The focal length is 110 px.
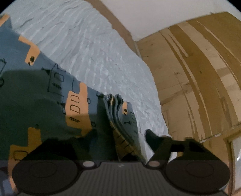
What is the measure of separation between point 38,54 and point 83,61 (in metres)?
0.12

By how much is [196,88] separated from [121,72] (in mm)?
726

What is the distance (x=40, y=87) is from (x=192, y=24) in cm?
168.4

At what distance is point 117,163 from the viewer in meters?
0.06

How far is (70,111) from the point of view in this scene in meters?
0.14

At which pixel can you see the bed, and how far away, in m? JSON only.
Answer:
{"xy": [93, 49], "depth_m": 0.264}

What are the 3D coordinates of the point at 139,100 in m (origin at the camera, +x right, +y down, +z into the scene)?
(0.069, -0.020, 0.428)

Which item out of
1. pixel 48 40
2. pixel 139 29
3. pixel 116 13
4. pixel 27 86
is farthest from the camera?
pixel 139 29

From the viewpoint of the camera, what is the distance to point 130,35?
46.48 inches

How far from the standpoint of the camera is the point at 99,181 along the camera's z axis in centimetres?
4.5

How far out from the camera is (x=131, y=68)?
472mm

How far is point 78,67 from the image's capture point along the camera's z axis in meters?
0.20

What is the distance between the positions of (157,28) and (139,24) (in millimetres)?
258

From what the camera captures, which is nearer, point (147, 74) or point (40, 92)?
point (40, 92)

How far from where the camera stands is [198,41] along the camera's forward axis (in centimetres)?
84.8

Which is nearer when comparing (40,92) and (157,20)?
(40,92)

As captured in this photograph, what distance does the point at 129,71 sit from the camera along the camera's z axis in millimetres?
443

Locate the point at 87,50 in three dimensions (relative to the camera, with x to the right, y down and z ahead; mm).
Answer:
(-85, -133, 240)
